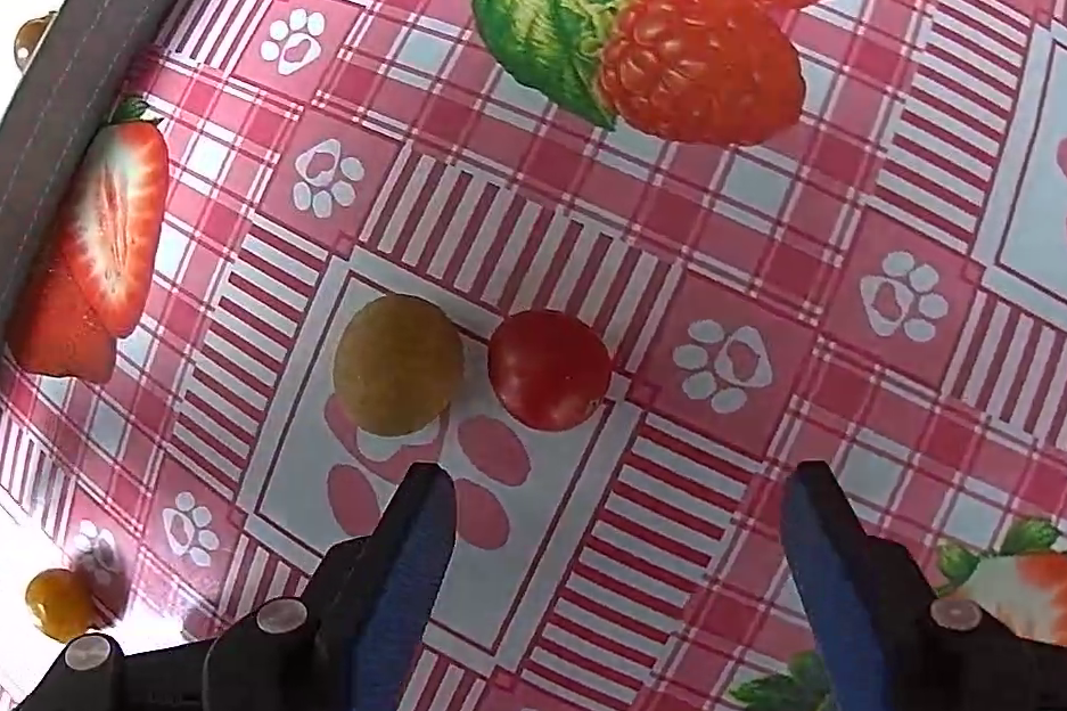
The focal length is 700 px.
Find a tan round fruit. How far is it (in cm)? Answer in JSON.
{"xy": [397, 365], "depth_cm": 12.3}
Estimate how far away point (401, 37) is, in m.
0.151
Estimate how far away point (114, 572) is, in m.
0.145
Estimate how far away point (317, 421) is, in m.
0.143
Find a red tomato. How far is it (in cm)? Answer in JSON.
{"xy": [549, 368], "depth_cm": 12.4}
